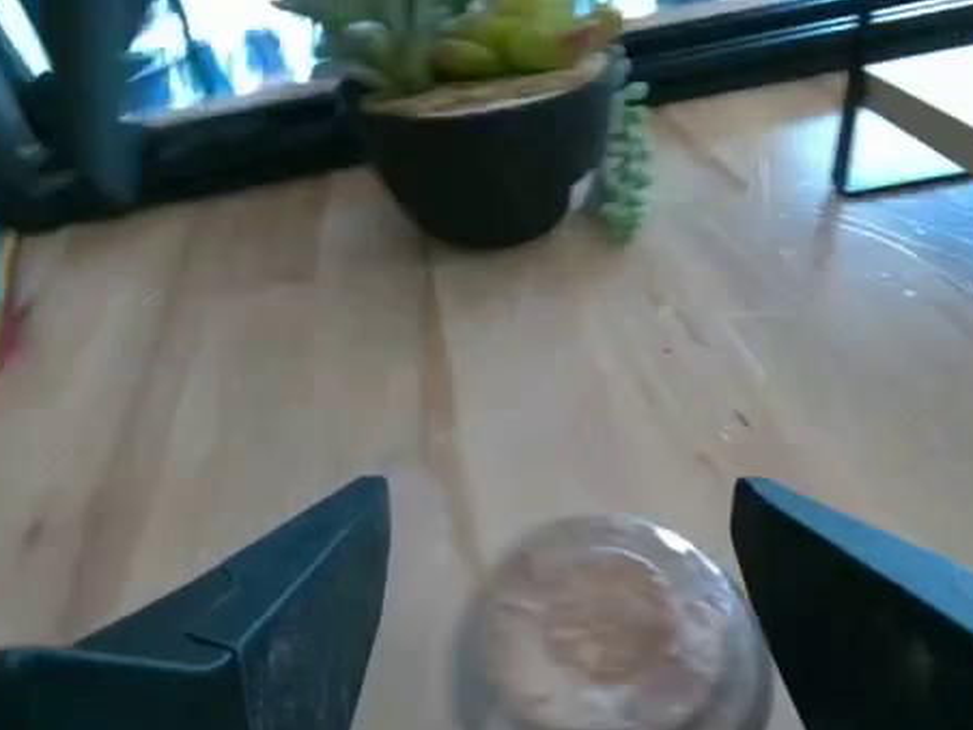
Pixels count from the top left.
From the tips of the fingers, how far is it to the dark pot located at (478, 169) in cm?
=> 16.1 cm.
